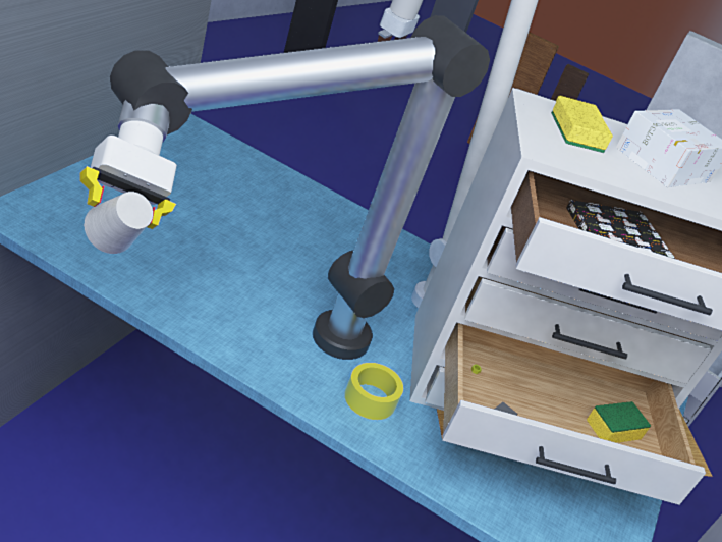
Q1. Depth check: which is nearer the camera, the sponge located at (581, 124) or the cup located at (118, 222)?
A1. The cup.

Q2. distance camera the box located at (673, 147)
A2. 131 cm.

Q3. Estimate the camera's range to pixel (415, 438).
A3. 151 cm.

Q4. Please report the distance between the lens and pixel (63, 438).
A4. 219 cm.

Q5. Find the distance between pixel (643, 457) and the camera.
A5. 133 cm.

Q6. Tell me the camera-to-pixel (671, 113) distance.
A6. 140 cm.

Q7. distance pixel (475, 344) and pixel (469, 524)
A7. 34 cm.

